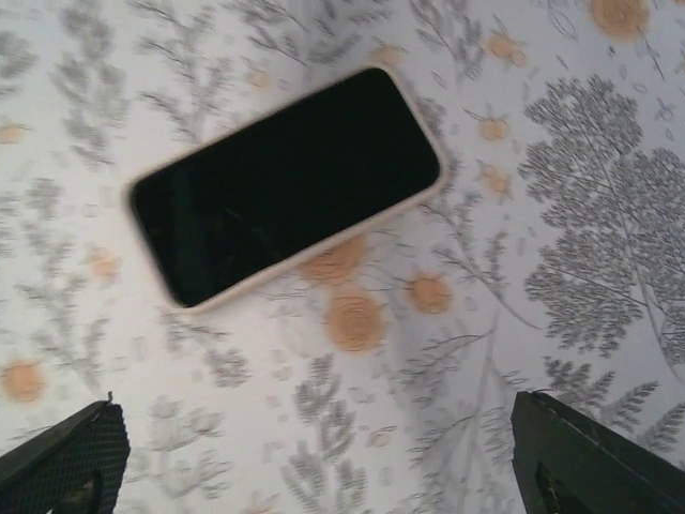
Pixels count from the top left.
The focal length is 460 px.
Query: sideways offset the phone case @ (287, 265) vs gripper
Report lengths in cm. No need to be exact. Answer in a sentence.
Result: Taken left-right from the claw, the phone case @ (287, 265) is located 2 centimeters left.
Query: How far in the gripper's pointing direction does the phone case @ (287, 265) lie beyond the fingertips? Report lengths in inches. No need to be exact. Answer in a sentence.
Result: For the fingertips to be even with the phone case @ (287, 265), the arm must advance 5 inches.
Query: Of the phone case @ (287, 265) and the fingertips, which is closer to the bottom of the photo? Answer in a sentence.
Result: The fingertips are nearer the bottom of the photo than the phone case @ (287, 265).
